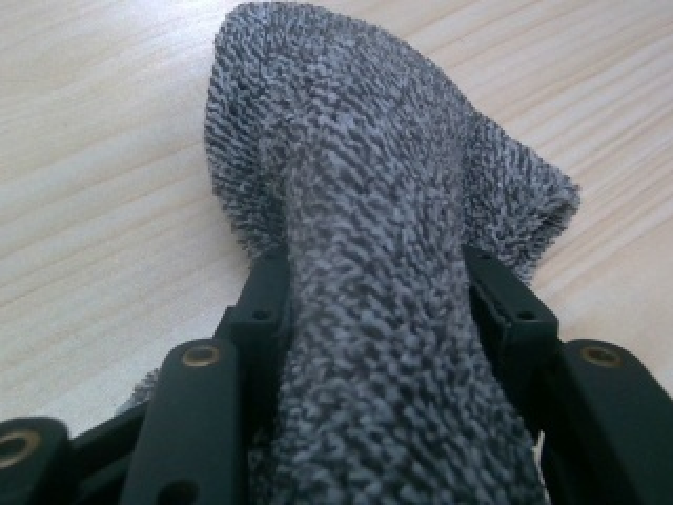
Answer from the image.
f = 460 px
- For this image, is the cloth near (377, 158) less than 12 cm away from the camera? Reply YES or NO.
- YES
- At what distance from the camera does the surface at (535, 108) appear? Measure in centimetres.
- 15.9 cm
- How far from the camera would you say the surface at (114, 306) is? Measure in centimetres.
- 11.4 cm
- What's the distance to the surface at (51, 379) from the camera position? Measure in centimetres.
- 10.5 cm
- how far away is the surface at (480, 76) from the camera in this shot
Measure in centimetres.
- 16.3 cm
- If you measured from the camera, would the surface at (32, 118) or the surface at (522, 114) be closer?
- The surface at (32, 118)
